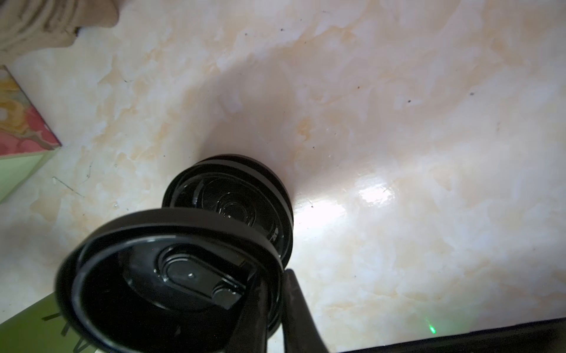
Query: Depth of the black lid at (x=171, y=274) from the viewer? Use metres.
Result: 0.089
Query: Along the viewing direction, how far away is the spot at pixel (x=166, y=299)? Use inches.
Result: 3.8
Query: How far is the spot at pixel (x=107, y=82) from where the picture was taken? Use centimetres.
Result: 15.9
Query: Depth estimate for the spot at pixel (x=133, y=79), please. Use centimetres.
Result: 15.5
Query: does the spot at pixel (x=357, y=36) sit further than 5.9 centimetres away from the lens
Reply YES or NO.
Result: YES
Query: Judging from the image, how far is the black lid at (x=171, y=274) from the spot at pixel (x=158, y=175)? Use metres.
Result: 0.104
